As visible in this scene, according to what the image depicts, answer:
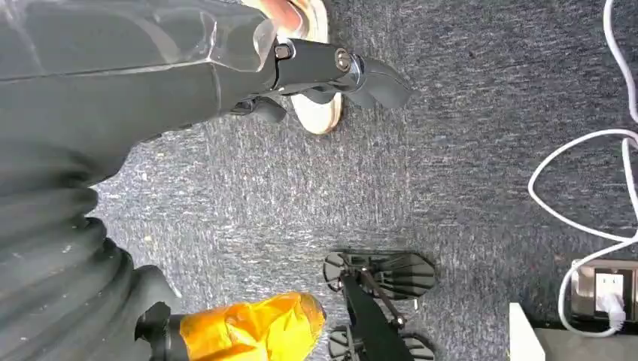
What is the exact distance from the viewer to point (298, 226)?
743 millimetres

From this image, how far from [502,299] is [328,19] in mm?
647

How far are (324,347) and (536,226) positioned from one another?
21.06 inches

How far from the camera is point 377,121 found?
2.121ft

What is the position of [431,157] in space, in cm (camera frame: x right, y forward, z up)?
(20.7, 62.1, 4.6)

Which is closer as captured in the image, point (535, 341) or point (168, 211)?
point (535, 341)

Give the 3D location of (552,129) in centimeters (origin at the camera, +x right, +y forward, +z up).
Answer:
(39.2, 54.6, 8.9)

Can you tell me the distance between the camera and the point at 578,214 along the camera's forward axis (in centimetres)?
55.2

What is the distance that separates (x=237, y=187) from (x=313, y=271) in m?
0.272

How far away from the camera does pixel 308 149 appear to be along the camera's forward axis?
707 millimetres

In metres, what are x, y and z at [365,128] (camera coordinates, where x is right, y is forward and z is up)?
(0.084, 0.657, 0.109)

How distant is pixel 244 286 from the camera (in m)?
0.825

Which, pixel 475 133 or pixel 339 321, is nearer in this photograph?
pixel 475 133

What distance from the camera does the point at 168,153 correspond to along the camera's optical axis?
33.33 inches

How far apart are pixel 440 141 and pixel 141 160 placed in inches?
30.43

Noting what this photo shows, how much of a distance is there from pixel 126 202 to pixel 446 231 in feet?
2.834

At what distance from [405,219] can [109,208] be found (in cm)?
86.0

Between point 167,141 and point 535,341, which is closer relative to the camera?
point 535,341

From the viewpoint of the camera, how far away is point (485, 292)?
62.3 cm

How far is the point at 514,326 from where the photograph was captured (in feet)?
1.965

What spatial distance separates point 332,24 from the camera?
646 millimetres
